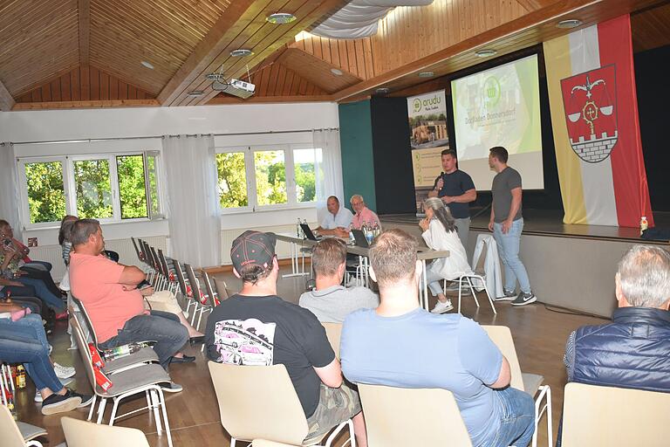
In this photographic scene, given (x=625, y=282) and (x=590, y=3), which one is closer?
(x=625, y=282)

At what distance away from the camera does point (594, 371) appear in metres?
2.24

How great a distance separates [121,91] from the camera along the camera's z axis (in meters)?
11.4

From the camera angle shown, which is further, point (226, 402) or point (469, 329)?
point (226, 402)

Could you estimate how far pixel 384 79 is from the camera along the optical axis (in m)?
10.1

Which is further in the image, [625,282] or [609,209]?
[609,209]

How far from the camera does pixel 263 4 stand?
17.2ft

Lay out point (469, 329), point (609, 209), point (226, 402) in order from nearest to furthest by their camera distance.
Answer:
point (469, 329), point (226, 402), point (609, 209)

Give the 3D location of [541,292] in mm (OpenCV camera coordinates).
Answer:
(2239, 753, 7105)

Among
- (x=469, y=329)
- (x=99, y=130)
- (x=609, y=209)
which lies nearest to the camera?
(x=469, y=329)

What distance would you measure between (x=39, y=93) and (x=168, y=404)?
8.13m

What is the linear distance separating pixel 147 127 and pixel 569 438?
10.7 metres

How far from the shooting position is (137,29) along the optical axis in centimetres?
800

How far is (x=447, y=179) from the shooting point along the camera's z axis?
26.3 feet

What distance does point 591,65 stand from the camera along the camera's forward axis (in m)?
6.99

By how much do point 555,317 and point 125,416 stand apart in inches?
161

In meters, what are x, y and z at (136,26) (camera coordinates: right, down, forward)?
(-2.39, -2.37, 7.89)

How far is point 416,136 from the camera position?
11.6 metres

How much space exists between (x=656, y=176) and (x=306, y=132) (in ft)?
20.2

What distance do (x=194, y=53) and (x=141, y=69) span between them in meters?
2.72

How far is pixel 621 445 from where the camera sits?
2045 mm

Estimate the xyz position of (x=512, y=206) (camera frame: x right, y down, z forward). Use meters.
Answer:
(1.86, -0.18, 6.87)

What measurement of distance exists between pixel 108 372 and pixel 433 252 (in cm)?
319
